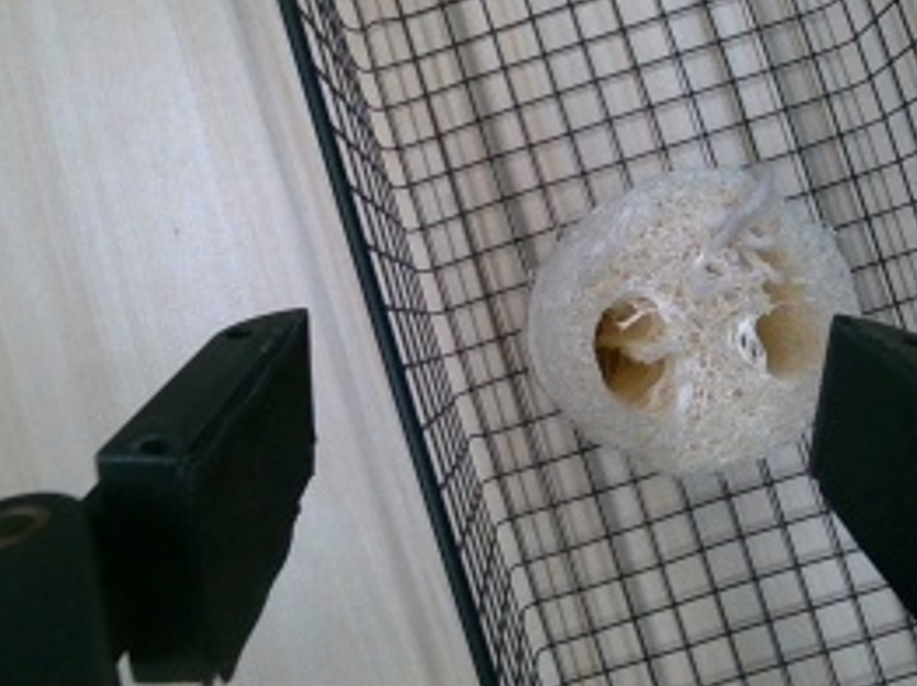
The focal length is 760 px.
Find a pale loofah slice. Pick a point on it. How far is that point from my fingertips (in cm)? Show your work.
Where the fingertips would meet: pixel (548, 359), depth ≈ 11.2 cm
Pale loofah slice: pixel (694, 288), depth ≈ 14.8 cm
Forward = object depth - fingertip depth = 14.8 - 11.2 = 3.6 cm
Right of the fingertips ≈ 3.2 cm
Down from the fingertips ≈ -1.1 cm
Straight-line distance = √(forward² + right² + down²) = √(3.6² + 3.2² + (-1.1)²) = 4.9 cm
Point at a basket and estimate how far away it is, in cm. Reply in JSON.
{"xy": [565, 36], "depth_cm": 23.4}
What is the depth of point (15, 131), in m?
0.243
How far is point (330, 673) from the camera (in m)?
0.232
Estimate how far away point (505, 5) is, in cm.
23.5
